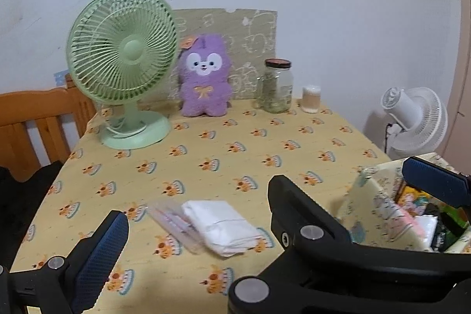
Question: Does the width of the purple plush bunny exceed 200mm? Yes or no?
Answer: no

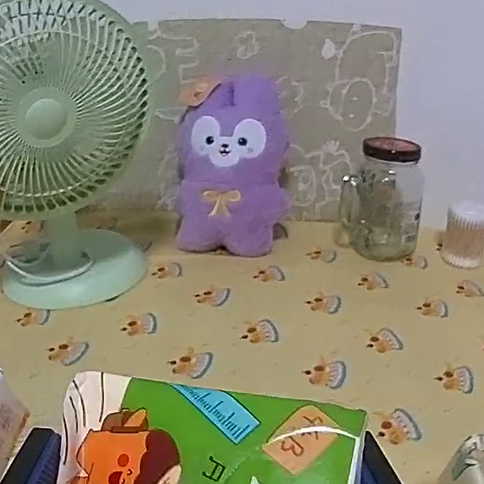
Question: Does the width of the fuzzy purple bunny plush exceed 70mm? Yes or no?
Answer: yes

